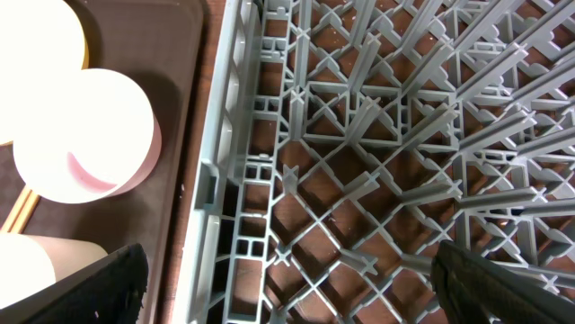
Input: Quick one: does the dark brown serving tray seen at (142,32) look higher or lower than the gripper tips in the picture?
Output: higher
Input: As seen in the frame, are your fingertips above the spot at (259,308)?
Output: yes
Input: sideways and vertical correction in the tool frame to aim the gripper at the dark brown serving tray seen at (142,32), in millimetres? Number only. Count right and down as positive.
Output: (-160, -67)
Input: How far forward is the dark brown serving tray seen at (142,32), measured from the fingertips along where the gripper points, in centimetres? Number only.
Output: 27.9
